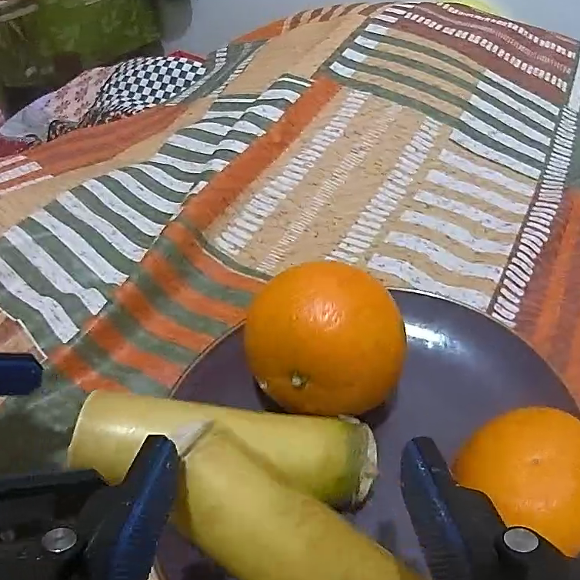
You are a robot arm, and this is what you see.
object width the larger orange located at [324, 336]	6.3 cm.
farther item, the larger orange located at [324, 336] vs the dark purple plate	The dark purple plate.
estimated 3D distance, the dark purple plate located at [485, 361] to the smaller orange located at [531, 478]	8.3 cm.
